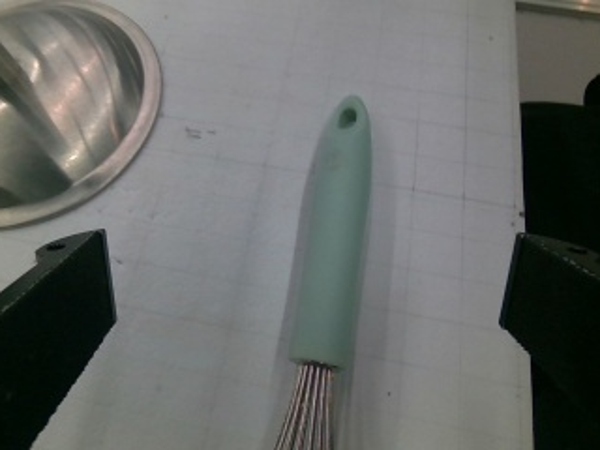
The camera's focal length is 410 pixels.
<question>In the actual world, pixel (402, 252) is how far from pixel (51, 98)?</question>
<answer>~19.1cm.</answer>
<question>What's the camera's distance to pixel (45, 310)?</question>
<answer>~6.4cm.</answer>
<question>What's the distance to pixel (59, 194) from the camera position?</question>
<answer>~18.4cm.</answer>
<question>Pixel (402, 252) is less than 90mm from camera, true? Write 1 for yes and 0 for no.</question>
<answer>0</answer>
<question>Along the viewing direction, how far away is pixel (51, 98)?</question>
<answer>~20.0cm.</answer>
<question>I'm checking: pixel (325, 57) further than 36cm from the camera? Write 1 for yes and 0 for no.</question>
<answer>0</answer>
